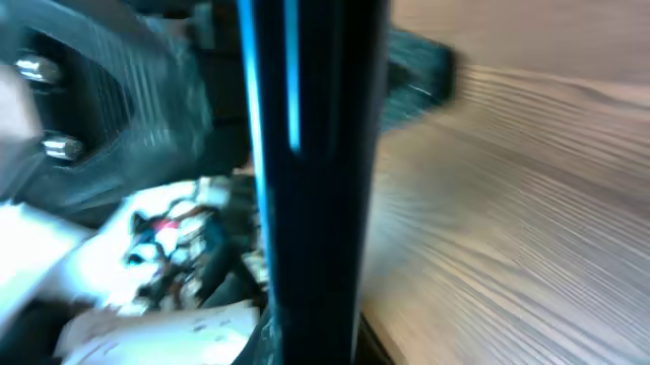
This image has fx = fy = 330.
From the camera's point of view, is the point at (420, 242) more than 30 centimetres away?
yes
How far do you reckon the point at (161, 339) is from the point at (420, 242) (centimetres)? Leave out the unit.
31.4
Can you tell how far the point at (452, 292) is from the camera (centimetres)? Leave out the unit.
35.4
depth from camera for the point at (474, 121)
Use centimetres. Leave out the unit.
36.1
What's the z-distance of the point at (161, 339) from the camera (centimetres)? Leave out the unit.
35.0
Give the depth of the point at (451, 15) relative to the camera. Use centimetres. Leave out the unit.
41.7
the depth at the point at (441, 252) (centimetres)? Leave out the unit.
37.7
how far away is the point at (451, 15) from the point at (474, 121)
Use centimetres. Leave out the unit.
15.6
